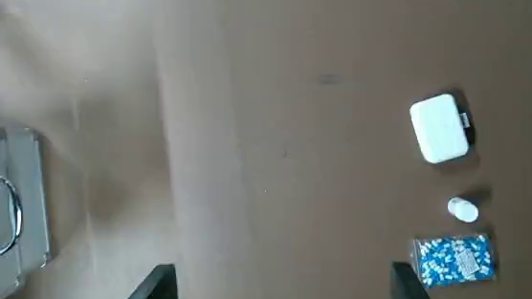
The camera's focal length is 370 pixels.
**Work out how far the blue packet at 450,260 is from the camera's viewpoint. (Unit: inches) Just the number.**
25.7

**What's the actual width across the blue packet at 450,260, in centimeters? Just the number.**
8.2

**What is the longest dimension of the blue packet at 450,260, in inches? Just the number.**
5.4

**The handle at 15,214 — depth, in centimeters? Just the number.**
60.1

